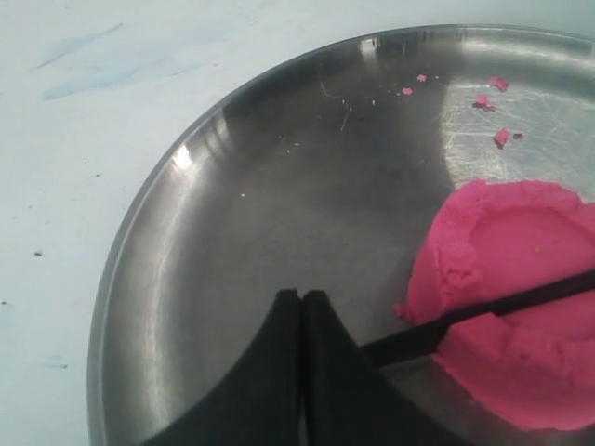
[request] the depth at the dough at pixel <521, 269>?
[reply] Close to 0.125 m.
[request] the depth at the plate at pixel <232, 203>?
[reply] Close to 0.187 m.
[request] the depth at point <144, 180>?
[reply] Close to 0.205 m.
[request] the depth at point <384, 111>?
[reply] Close to 0.210 m.
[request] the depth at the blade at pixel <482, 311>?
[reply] Close to 0.118 m.
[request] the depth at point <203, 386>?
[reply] Close to 0.143 m.
